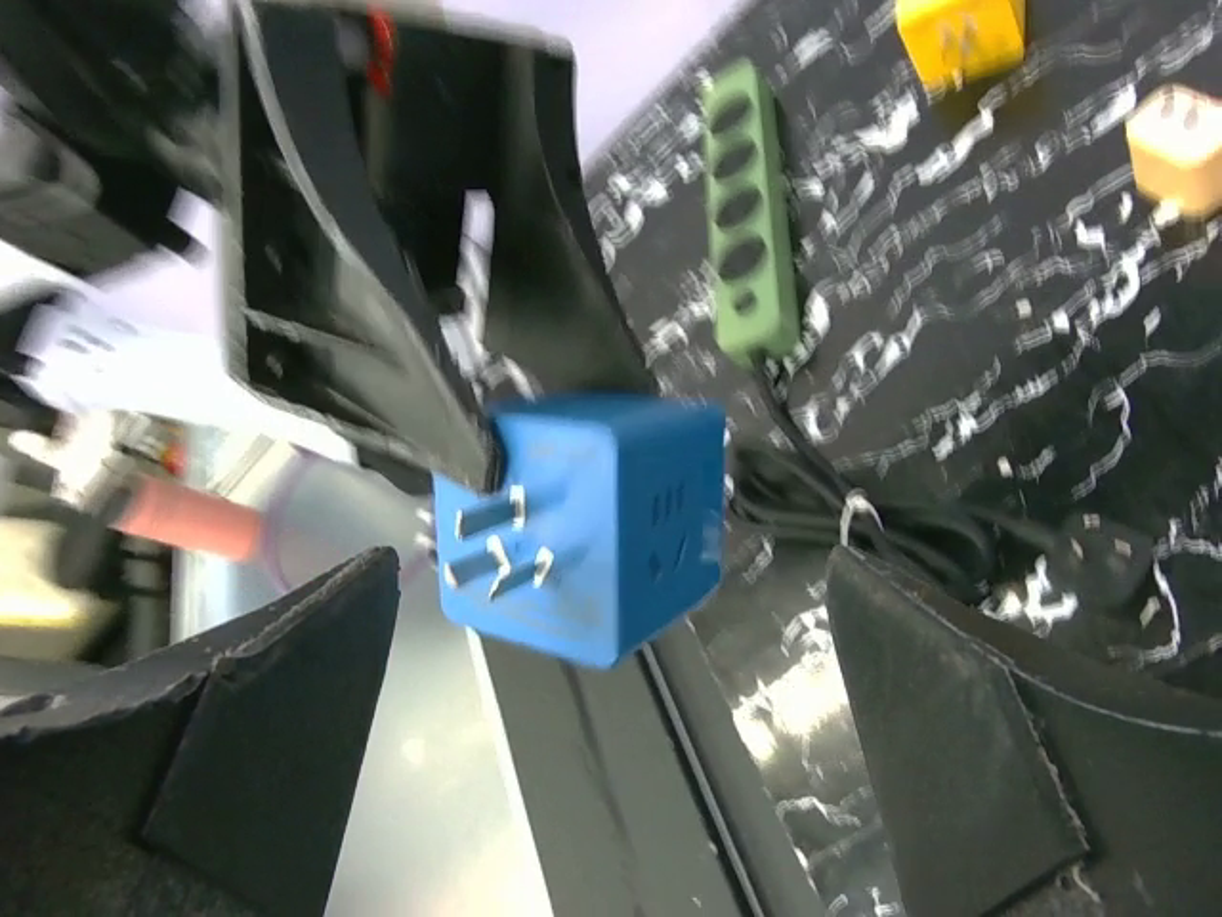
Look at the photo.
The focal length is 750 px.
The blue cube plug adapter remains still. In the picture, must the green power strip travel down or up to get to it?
down
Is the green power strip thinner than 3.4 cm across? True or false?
false
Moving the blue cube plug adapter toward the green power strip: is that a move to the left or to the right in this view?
right
